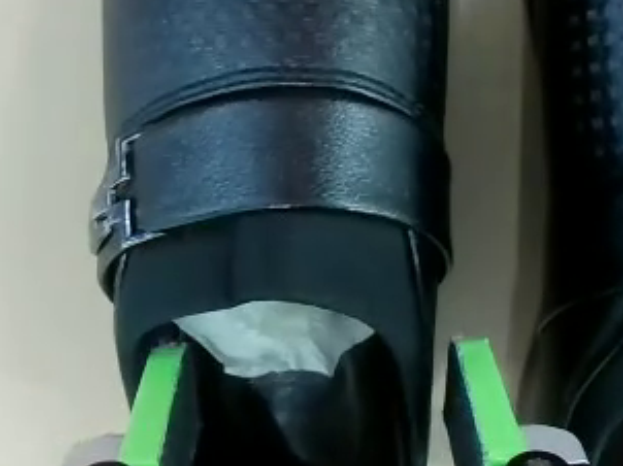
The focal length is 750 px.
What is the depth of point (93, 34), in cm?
21.3
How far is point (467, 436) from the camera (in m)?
0.118
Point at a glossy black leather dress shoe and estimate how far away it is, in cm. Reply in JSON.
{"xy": [273, 205], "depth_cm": 13.1}
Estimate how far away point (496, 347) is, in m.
0.240
